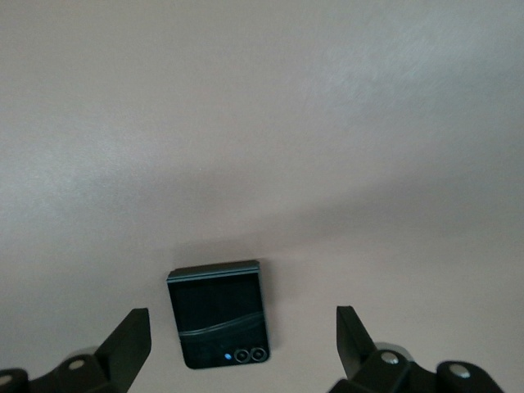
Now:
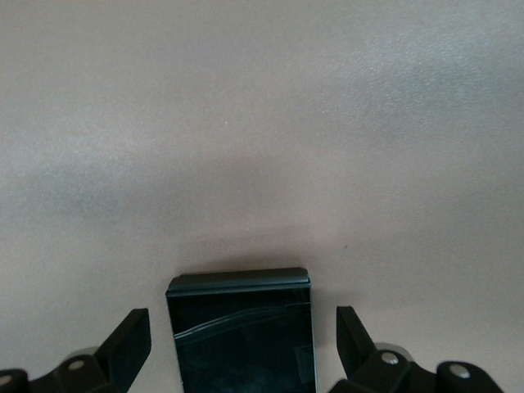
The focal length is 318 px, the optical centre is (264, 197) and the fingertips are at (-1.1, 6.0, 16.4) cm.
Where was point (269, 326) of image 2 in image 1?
[234, 299]
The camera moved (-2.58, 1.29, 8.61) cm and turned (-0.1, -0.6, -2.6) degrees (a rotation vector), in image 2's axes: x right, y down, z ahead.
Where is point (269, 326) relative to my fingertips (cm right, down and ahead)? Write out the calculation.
Match in image 1: (234, 299)
Lens distortion: small
Without the rotation = (234, 299) rotated by (0.1, 0.6, 2.6) degrees = (233, 297)
Parallax in x = 233 - 269 = -36 px
Pixels from centre = 233 - 264 = -31 px
Depth = (focal length * move right - pixels from centre * move ahead) / parallax = (318 * (-2.58) - (-31) * 8.61) / (-36) = (-820.44 - (-266.91)) / (-36) = -553.53 / (-36) = 15.4 cm
Right of the camera = (x - centre x) * depth / focal length = (269 - 264) * 15.4 / 318 = 0.2 cm
Down from the camera = (y - centre y) * depth / focal length = (326 - 197) * 15.4 / 318 = 6.2 cm
From the fingertips = (right, down, depth) - fingertips = (0.2, 6.2, 15.4) - (-1.1, 6.0, 16.4) = (1.3, 0.2, -1.0) cm
Between the fingers? yes
